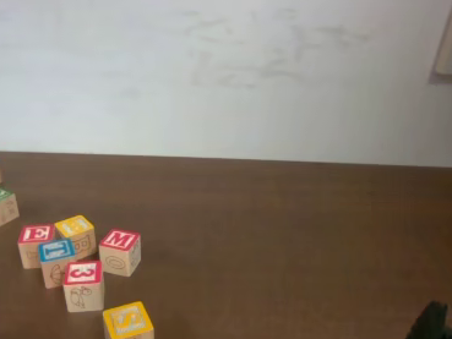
What's the yellow block seen at (126,320)'s width? Answer in cm.
=> 2.9
How far does the camera sit from the yellow block seen at (126,320)? Answer in cm.
=> 28.8
